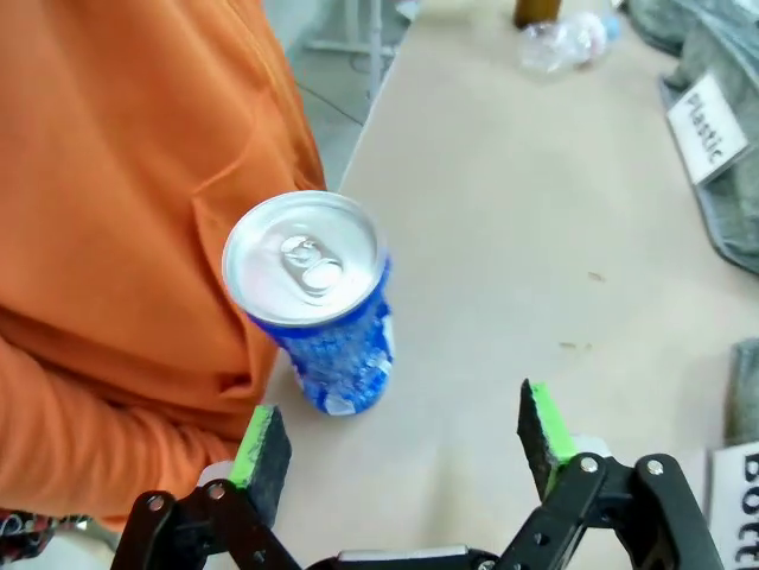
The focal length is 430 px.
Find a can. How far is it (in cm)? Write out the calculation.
Location: (314, 303)
Opposite edges: (272, 338), (387, 250)
Apparent size = √((387 − 272)² + (338 − 250)²) = 145 px
True size ≈ 4.5 cm
Depth = focal length × true size ÷ apparent size = 430 × 4.5 ÷ 145 = 13.3 cm
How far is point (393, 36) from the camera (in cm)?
193.4
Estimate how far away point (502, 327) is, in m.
0.26
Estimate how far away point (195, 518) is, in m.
0.09
